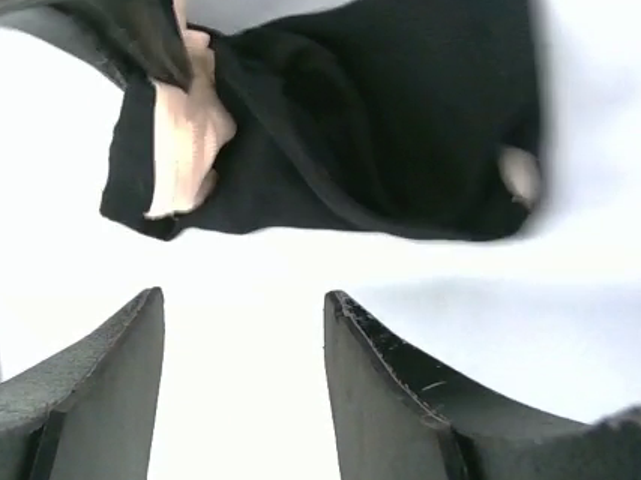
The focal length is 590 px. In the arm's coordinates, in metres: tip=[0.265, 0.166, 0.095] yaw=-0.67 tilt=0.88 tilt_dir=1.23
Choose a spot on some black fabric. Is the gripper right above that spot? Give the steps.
Black fabric: pixel (379, 105)
Spot straight below the gripper: (324, 265)
Error right in the picture ≈ 0.022 m
Error up in the picture ≈ 0.059 m
Picture right, in the arm's axes = (cos(yaw), sin(yaw)) = (cos(-0.67), sin(-0.67)) = (0.784, -0.621)
Picture up, in the arm's axes = (-sin(yaw), cos(yaw)) = (0.621, 0.784)
Move = error right × picture right + error up × picture up = 0.022 × (0.784, -0.621) + 0.059 × (0.621, 0.784) = (0.054, 0.033) m
Target = tip + move = (0.265, 0.166) + (0.054, 0.033) = (0.319, 0.199) m
Distance to move = √(0.054² + 0.033²) = 0.063 m
Lined up (within 0.02 m)? 0.063 ≥ 0.02, so no
